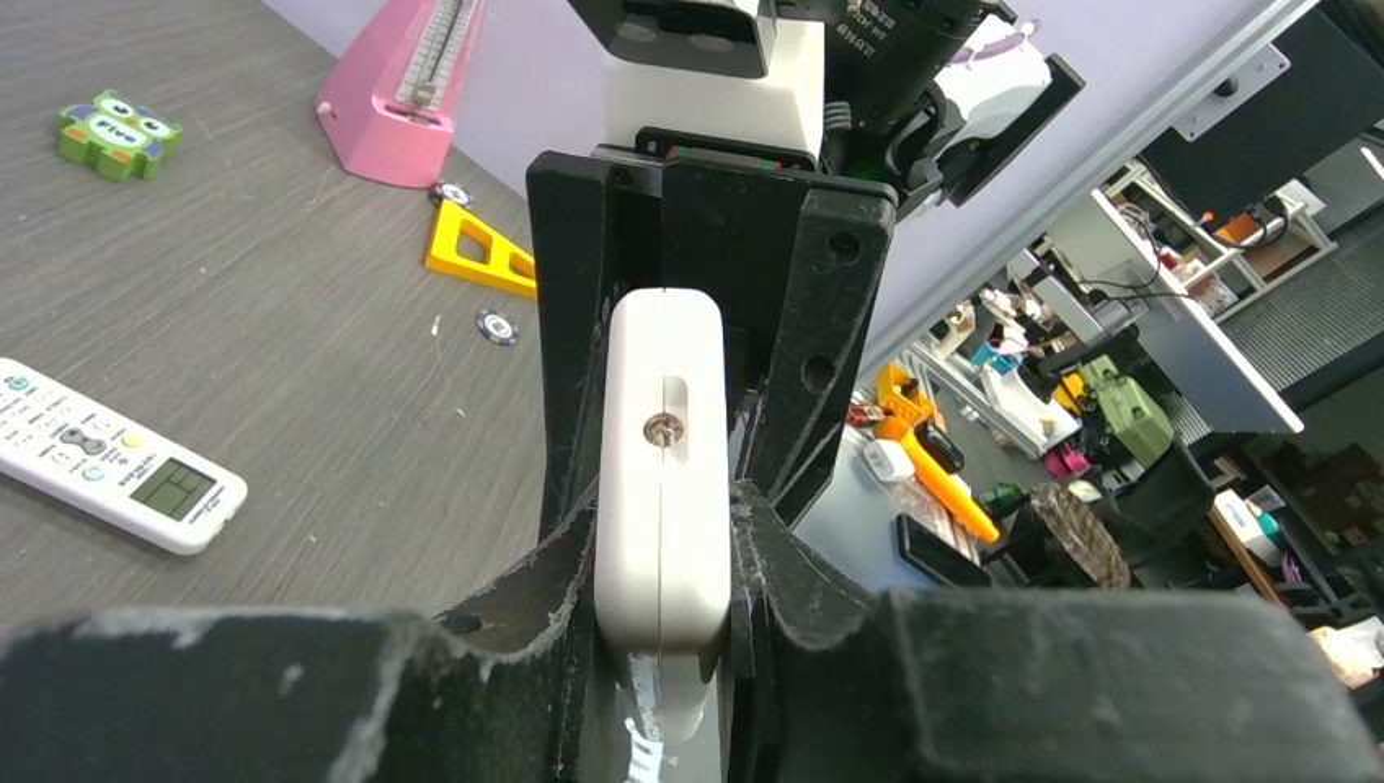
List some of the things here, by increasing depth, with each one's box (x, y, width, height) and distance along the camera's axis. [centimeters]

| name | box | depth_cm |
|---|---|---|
| white remote control | [0, 357, 248, 198] | 33.6 |
| green owl toy | [59, 90, 122, 93] | 47.6 |
| pink kitchen scale | [317, 0, 168, 188] | 62.7 |
| poker chip | [477, 310, 42, 36] | 63.2 |
| black monitor | [1142, 0, 242, 227] | 76.4 |
| black smartphone | [894, 514, 98, 73] | 86.9 |

